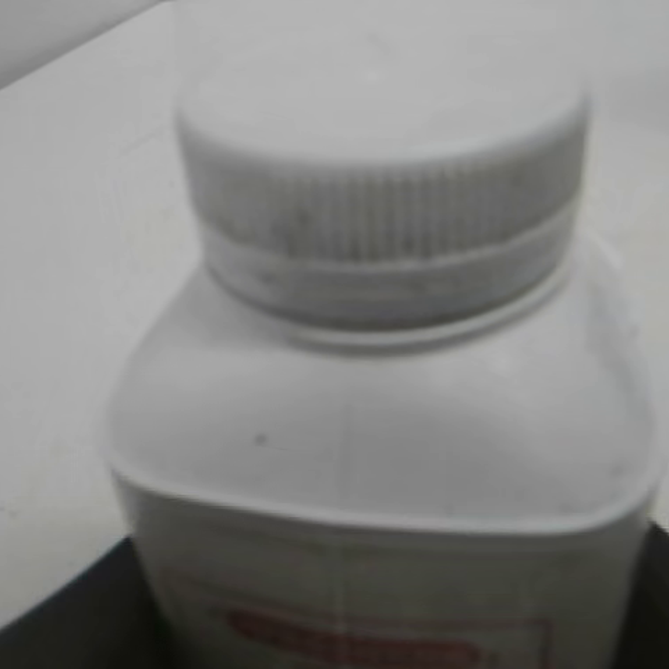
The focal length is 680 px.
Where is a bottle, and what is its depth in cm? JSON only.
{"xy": [301, 396], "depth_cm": 19.5}
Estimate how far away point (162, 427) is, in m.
0.190
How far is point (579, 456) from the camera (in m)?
0.176
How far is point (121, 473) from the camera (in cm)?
18.0
